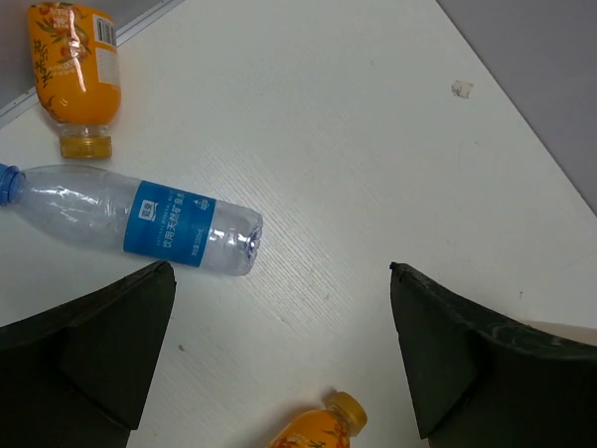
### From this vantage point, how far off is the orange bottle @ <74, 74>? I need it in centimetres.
30 centimetres, roughly.

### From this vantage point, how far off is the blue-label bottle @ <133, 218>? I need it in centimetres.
30 centimetres, roughly.

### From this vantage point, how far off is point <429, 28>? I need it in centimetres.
48 centimetres, roughly.

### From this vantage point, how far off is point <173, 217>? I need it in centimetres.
31 centimetres, roughly.

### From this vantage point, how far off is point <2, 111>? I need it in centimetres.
34 centimetres, roughly.

